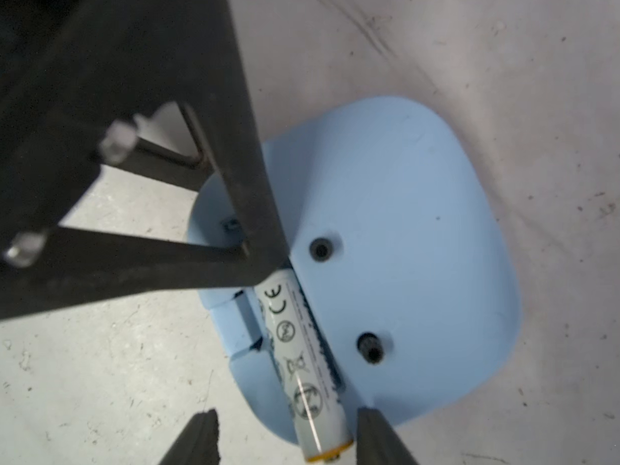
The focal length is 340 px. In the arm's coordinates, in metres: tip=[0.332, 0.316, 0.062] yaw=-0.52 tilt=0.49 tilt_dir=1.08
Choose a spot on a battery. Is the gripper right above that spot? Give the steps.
Battery: at (317, 412)
Spot straight below the gripper: (284, 419)
Offset right in the image ≈ 0.009 m
Offset up in the image ≈ 0.007 m
Image right, in the arm's axes = (cos(yaw), sin(yaw)) = (cos(-0.52), sin(-0.52)) = (0.868, -0.497)
Image up, in the arm's axes = (-sin(yaw), cos(yaw)) = (0.497, 0.868)
Move = offset right × image right + offset up × image up = 0.009 × (0.868, -0.497) + 0.007 × (0.497, 0.868) = (0.011, 0.002) m
Target = tip + move = (0.332, 0.316) + (0.011, 0.002) = (0.343, 0.318) m
Length of the move = √(0.011² + 0.002²) = 0.011 m
Lined up (within 0.02 m)? 0.011 < 0.02, so yes
